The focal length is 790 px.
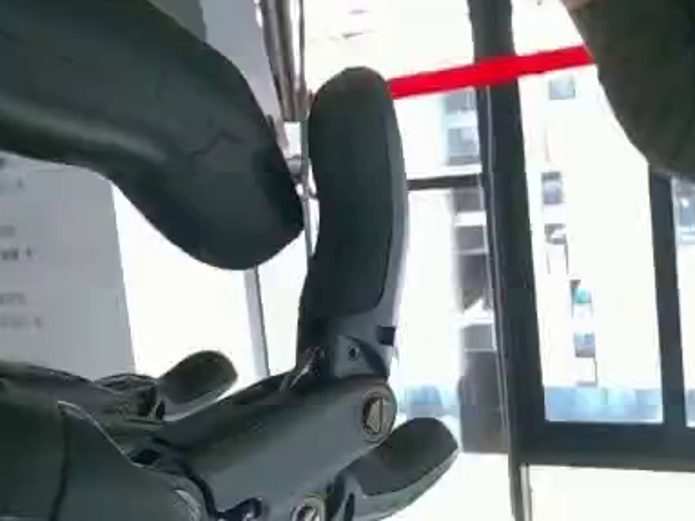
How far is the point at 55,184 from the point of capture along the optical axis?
297.0 centimetres

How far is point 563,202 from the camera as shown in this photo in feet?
10.57

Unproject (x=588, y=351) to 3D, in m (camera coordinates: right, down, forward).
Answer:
(0.962, 0.361, 3.184)

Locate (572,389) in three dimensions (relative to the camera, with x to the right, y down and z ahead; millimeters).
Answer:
(902, 516, 3205)

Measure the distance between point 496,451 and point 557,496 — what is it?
0.968 feet

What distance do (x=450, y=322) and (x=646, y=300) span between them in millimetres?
801

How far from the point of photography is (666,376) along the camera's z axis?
3.07 m

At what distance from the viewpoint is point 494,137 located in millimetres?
3233

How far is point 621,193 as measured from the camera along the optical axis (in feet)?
10.28

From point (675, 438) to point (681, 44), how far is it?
101.49 inches

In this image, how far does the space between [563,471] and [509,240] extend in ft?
3.10

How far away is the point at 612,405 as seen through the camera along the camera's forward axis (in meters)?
3.15

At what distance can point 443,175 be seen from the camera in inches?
136.10

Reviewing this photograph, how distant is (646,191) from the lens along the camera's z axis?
10.144ft

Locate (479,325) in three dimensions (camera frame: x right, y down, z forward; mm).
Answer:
(559, 275, 3371)

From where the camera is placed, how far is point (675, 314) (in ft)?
10.03
